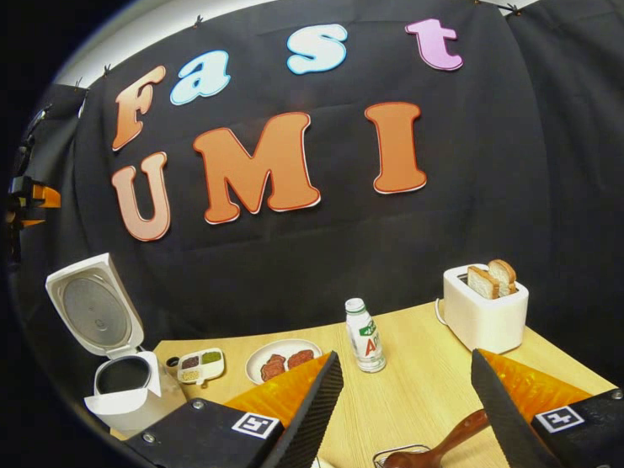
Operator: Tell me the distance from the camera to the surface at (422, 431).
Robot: 29.5 cm
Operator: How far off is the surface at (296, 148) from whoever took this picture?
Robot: 72.2 cm
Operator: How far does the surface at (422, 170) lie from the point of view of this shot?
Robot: 71.5 cm
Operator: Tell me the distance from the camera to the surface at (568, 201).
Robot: 55.9 cm
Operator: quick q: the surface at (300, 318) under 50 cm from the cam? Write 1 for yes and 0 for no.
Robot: 0
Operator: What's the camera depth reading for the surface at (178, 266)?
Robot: 84.4 cm
